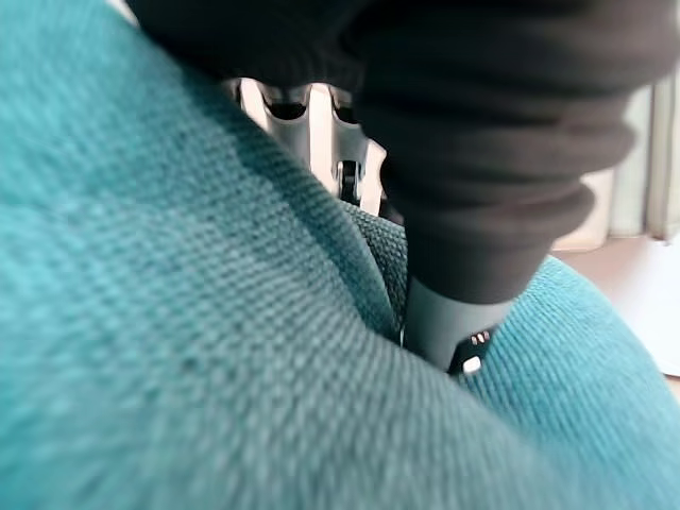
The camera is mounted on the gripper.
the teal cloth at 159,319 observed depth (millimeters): 54
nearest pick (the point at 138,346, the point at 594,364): point at 138,346
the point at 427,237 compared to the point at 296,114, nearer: point at 427,237
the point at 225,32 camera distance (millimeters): 63
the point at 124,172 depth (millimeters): 61
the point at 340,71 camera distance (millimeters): 67
